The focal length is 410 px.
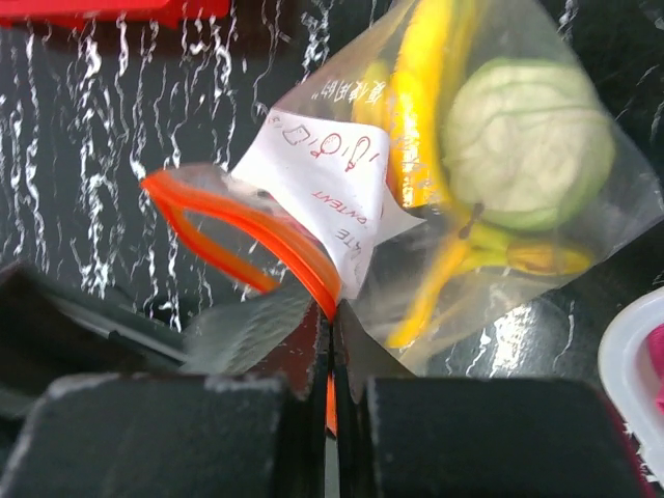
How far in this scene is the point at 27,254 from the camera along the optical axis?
59.5 cm

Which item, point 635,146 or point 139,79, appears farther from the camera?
point 139,79

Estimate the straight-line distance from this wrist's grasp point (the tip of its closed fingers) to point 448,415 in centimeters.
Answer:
11.7

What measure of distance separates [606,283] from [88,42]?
0.569 meters

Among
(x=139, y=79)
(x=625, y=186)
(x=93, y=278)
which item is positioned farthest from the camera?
(x=93, y=278)

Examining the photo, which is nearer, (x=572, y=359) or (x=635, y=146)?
(x=635, y=146)

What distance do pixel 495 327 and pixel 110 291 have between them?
46.2 cm

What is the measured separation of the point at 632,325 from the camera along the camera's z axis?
181mm

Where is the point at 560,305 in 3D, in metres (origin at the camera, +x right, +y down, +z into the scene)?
(0.160, 0.037, 0.286)

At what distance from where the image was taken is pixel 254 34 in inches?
14.27

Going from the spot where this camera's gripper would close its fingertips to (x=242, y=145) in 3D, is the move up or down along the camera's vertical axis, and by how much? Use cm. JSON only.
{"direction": "up", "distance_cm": 12.2}

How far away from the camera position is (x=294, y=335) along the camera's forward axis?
0.106 m

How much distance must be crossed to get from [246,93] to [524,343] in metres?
0.320

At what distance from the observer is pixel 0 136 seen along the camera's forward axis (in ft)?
1.883

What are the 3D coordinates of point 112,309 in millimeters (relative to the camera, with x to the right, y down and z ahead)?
(-290, 73, 524)

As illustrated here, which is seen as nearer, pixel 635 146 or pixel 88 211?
pixel 635 146

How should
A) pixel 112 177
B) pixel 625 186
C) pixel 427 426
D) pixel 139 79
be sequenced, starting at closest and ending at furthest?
pixel 427 426, pixel 625 186, pixel 139 79, pixel 112 177

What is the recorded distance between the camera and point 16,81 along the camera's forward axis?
0.536m

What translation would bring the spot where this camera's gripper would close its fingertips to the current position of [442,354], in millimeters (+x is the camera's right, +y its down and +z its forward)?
(89, 63, 183)

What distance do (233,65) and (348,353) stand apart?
14.19 inches

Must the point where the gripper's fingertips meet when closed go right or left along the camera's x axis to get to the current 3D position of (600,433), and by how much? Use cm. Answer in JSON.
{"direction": "right", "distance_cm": 2.3}

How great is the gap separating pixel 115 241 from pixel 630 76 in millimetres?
525

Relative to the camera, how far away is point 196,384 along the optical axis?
1.37 inches

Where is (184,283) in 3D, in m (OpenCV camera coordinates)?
(-0.170, 0.034, 0.454)

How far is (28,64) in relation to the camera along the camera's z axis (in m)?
0.519

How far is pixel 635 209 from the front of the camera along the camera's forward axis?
9.96 inches

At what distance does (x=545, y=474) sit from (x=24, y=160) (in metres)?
0.708
